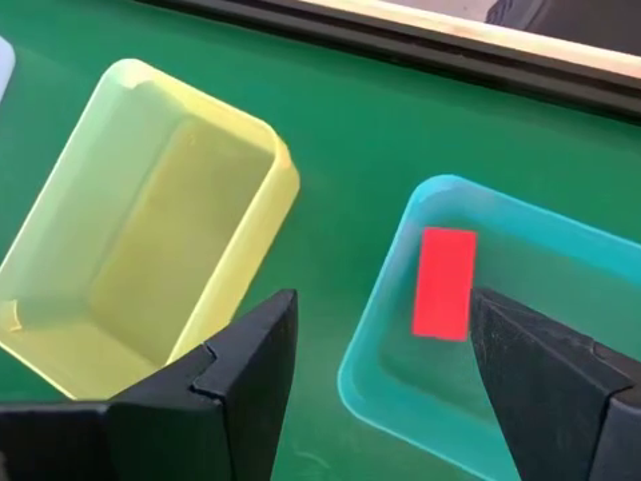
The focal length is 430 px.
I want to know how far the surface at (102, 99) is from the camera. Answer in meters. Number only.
0.278

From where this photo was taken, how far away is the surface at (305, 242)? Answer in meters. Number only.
0.313

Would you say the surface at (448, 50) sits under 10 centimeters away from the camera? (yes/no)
no

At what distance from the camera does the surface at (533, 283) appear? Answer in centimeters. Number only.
26.6

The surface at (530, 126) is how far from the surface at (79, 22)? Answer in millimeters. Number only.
393

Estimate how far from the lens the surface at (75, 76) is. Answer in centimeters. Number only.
39.1

